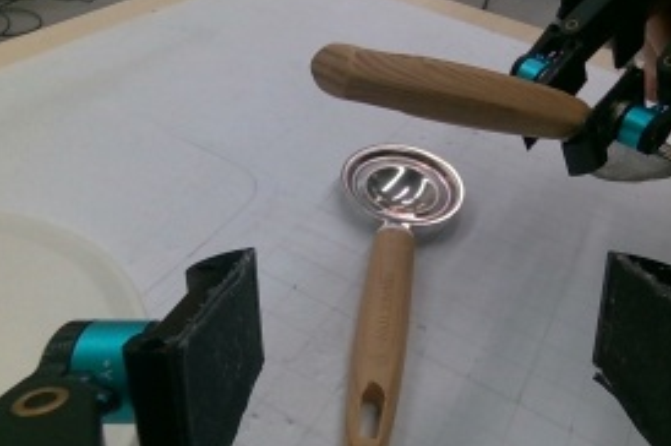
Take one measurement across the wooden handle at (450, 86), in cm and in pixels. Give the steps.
True span ≈ 1.6 cm
Edge pixels: (443, 122), (455, 64)
Span in the image = √((455 − 443)² + (122 − 64)²) = 59 px
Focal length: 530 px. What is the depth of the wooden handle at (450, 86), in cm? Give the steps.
Depth = focal length × true span ÷ span in the image = 530 × 1.6 ÷ 59 = 14.4 cm
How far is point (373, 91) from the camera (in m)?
0.134
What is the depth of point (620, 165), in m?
0.215
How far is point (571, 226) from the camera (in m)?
0.329
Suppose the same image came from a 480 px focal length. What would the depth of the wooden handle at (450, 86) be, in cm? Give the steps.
Depth = focal length × true span ÷ span in the image = 480 × 1.6 ÷ 59 = 13.0 cm
